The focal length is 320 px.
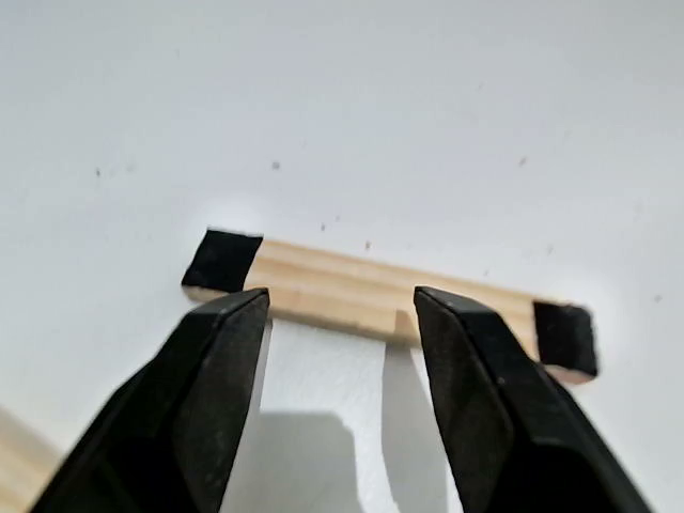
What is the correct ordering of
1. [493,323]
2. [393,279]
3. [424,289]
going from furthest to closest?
[393,279] → [424,289] → [493,323]

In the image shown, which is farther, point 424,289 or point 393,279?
point 393,279

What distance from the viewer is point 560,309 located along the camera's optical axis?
11.5 centimetres

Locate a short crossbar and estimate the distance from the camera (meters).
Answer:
(363, 283), 0.117 meters

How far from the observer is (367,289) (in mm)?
116

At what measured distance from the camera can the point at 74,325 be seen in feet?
0.36

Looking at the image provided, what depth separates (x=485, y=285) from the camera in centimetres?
11.9

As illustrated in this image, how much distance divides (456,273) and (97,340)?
5.13 inches

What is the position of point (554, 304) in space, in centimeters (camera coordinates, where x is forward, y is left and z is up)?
(11.6, -7.6, -1.0)

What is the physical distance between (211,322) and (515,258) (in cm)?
11.8

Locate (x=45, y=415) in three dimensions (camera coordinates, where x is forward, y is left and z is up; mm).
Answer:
(98, 91, -43)

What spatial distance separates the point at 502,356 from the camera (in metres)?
0.06

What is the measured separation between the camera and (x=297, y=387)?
107mm

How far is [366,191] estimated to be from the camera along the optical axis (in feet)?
0.47

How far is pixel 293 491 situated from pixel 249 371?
0.04 m

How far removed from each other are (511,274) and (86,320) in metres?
0.16

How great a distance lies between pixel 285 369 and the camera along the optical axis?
0.11 meters

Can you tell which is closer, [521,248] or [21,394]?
[21,394]
